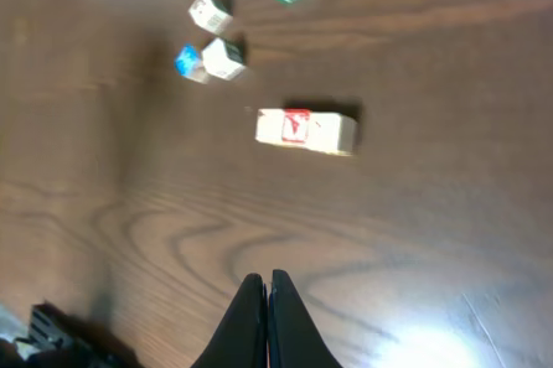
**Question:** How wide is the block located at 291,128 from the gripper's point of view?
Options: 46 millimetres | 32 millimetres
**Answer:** 32 millimetres

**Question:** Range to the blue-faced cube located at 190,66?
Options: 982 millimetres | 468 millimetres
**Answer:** 468 millimetres

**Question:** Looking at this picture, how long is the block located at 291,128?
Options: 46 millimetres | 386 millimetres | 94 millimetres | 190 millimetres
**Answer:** 94 millimetres

